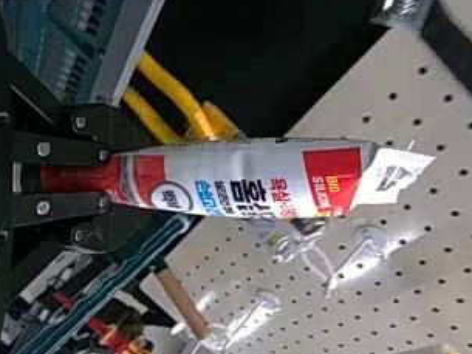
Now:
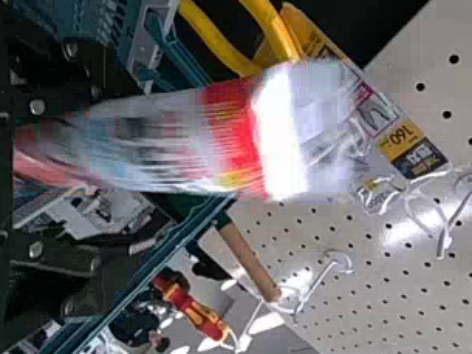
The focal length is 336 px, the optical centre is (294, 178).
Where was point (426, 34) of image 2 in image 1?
[321, 121]
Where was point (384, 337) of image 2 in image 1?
out of view
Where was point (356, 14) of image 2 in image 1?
[272, 99]
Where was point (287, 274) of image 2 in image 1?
[223, 313]
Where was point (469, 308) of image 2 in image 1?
[377, 338]
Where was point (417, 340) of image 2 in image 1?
out of view
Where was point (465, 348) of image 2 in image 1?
out of view
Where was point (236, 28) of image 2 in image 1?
hidden
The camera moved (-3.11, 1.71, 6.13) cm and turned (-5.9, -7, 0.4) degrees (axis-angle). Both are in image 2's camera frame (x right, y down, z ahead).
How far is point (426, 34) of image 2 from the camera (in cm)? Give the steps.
Match in image 1: (321, 121)
Lens distortion: small
Without the rotation = (321, 121) rotated by (5.9, 7, -0.4) degrees = (364, 83)
Parallax in x = 364 − 426 = -62 px
Pixels from centre = 364 − 294 = 70 px
Depth = (focal length × move right − pixels from centre × move ahead) ÷ parallax = (336 × (-3.11) − 70 × 6.13) ÷ (-62) = (-1044.96 − 429.1) ÷ (-62) = -1474.06 ÷ (-62) = 23.8 cm
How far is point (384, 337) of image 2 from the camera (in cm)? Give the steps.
Match in image 1: out of view, so can't triangulate
Estimated depth ≈ 44.7 cm
